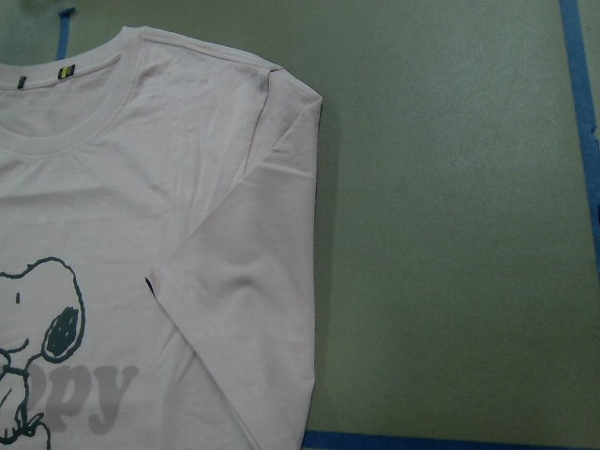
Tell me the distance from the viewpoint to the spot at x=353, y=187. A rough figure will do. 28 cm.
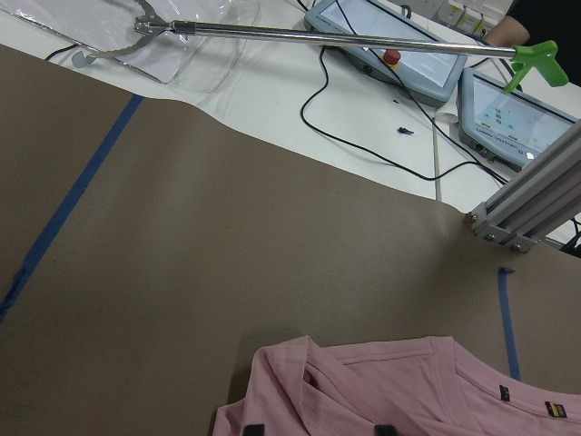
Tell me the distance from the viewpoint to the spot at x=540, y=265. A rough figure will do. 46 cm.
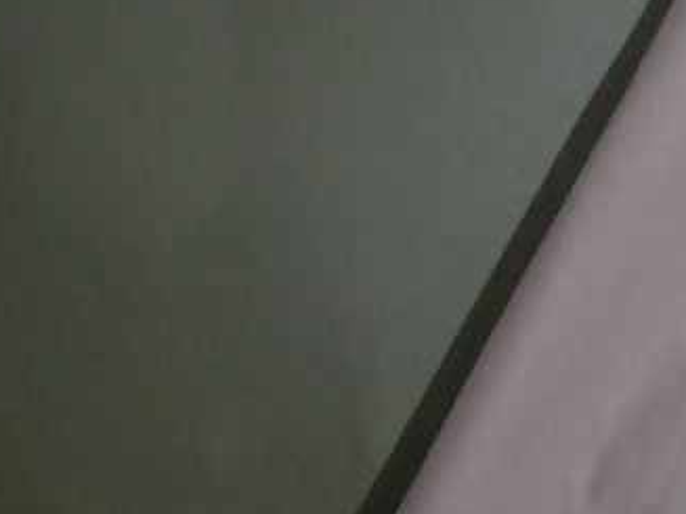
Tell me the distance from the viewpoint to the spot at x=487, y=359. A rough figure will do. 20 cm.
